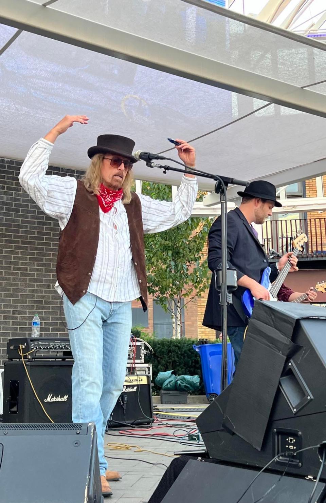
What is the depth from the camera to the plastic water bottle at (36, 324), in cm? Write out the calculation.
Edge pixels: (36, 314), (35, 337)
Actual span across the line of sight ≈ 30.6 cm
Apparent span = √((36 - 35)² + (337 - 314)²) = 23 px
Focal length ≈ 550 px
Depth = focal length × actual span / apparent span = 550 × 30.6 / 23 = 731.7 cm
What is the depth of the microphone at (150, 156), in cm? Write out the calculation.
Edge pixels: (133, 152), (167, 158)
Actual span across the line of sight ≈ 19.8 cm
Apparent span = √((167 - 133)² + (158 - 152)²) = 35 px
Depth = focal length × actual span / apparent span = 550 × 19.8 / 35 = 311.1 cm
